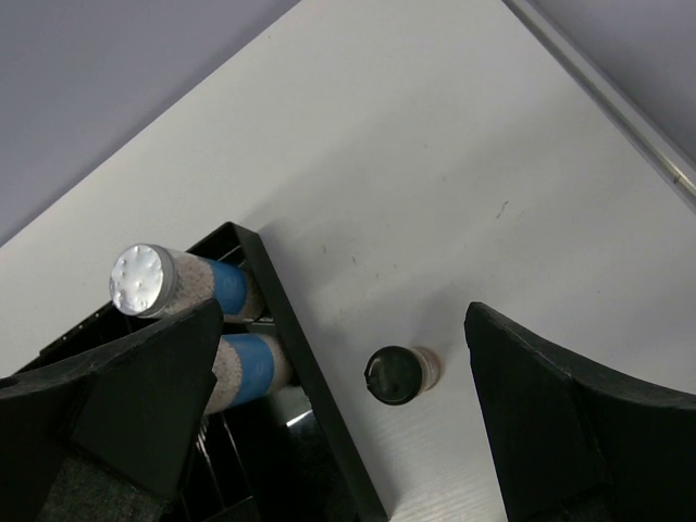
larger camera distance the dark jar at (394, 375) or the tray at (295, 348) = the tray
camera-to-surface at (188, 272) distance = 35.0 cm
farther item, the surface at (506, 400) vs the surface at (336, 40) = the surface at (336, 40)
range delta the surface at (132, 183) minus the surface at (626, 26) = 18.9 cm
